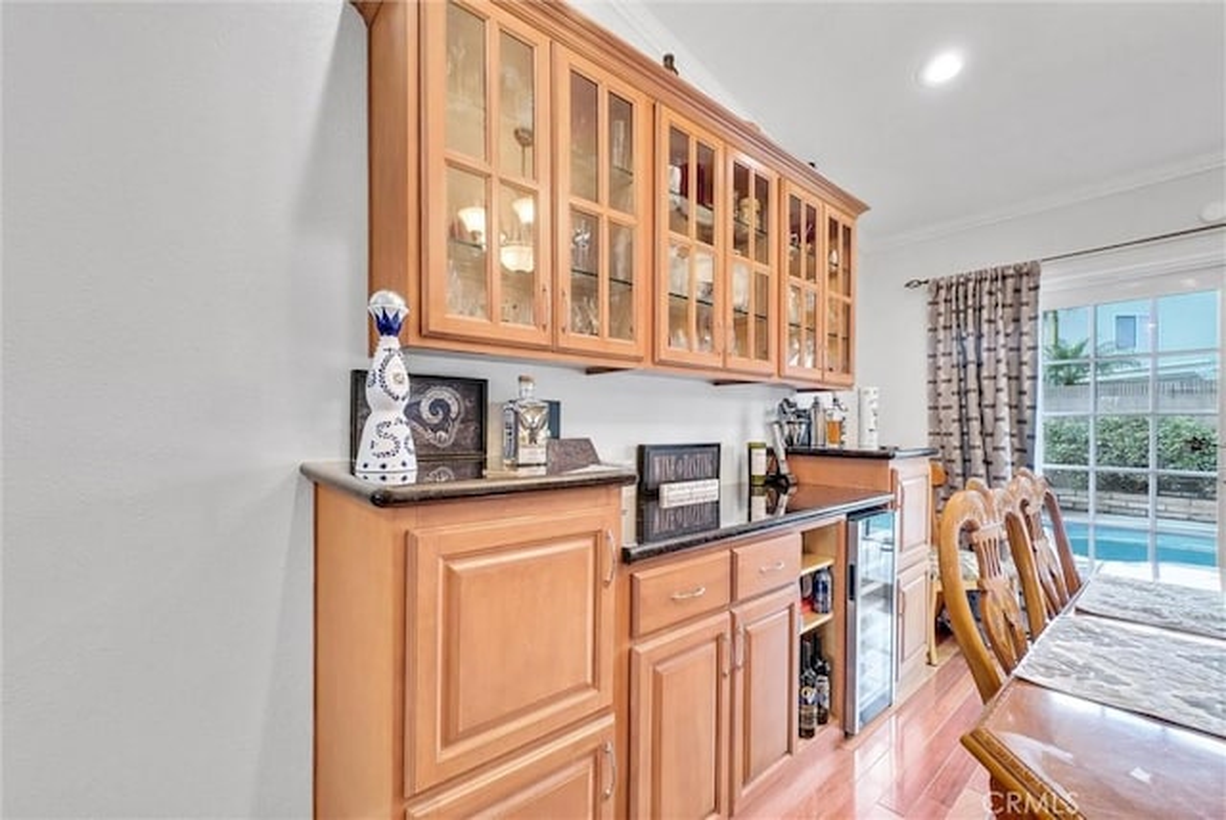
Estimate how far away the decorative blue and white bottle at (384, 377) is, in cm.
101.2
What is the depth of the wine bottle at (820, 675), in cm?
206.8
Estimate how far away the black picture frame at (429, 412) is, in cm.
141.0
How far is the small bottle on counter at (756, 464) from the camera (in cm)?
241.4
